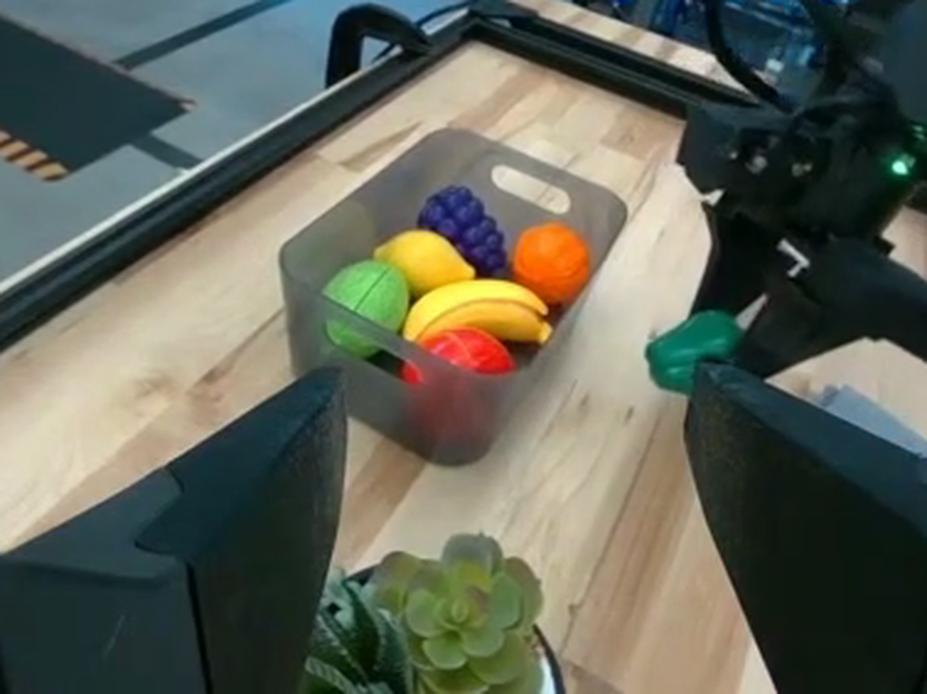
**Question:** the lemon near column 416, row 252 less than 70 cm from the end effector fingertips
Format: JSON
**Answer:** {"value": true}

